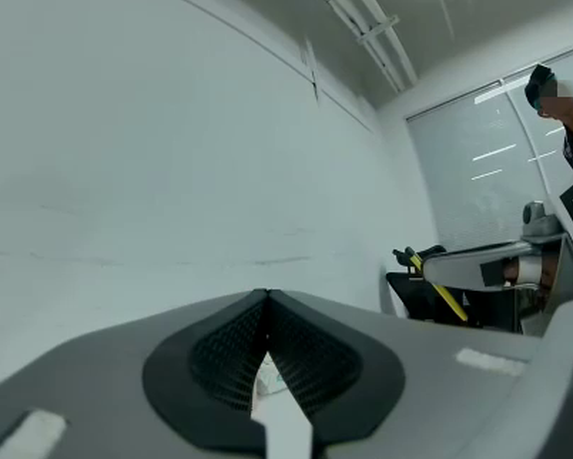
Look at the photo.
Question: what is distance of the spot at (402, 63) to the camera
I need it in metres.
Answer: In this image, the depth of the spot at (402, 63) is roughly 1.561m.

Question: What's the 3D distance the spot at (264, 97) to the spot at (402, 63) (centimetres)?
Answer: As the crow flies, the spot at (264, 97) to the spot at (402, 63) is 173.7cm.

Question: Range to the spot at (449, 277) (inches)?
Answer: Along the camera's viewing axis, the spot at (449, 277) is 7.2in out.

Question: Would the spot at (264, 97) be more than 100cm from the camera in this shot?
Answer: no

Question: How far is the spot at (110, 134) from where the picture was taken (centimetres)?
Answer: The spot at (110, 134) appears at a camera distance of 38.8cm.

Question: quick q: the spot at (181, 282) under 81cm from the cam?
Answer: yes

